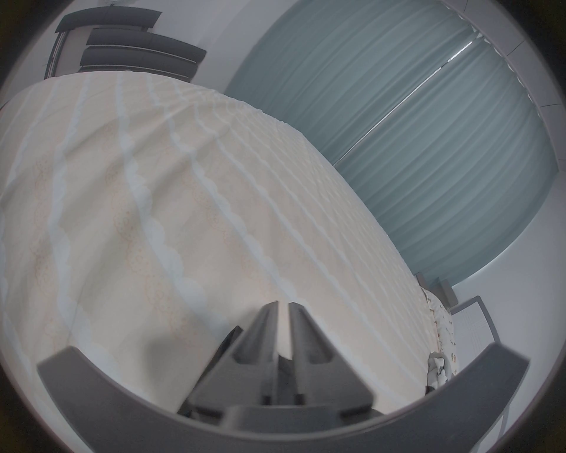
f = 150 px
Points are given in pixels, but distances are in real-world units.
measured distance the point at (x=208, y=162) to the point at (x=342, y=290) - 25.8 cm.
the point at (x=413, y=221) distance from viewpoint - 105.3 cm.
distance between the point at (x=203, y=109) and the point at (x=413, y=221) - 152.1 cm.
